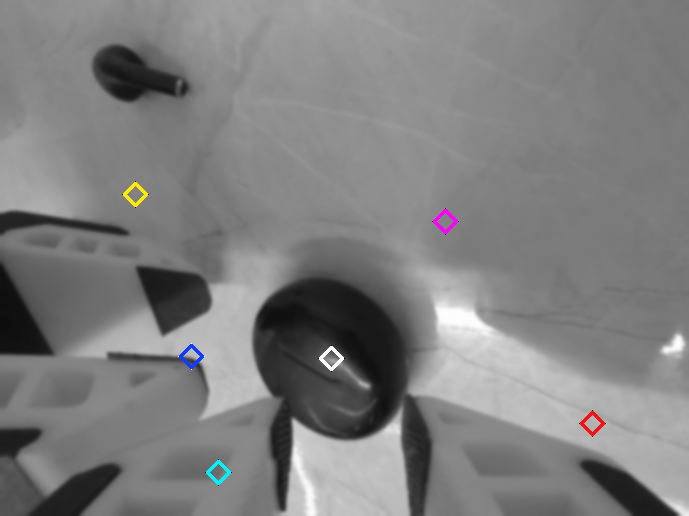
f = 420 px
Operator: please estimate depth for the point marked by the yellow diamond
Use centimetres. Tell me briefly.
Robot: Close to 16.4cm.
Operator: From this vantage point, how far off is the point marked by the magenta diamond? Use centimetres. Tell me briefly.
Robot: About 10.0cm from the camera.
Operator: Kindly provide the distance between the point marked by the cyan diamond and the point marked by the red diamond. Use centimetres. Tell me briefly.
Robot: It comes to 8.5cm.
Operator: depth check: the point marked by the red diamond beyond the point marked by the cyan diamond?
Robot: yes
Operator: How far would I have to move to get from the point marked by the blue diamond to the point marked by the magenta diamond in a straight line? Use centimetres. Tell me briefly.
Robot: That's roughly 13.8cm.
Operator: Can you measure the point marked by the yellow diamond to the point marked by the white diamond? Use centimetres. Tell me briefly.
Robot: Close to 10.7cm.
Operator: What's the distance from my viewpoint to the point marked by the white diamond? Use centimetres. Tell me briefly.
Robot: Depth: 11.0cm.
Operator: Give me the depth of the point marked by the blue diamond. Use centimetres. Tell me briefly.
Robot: About 18.9cm.
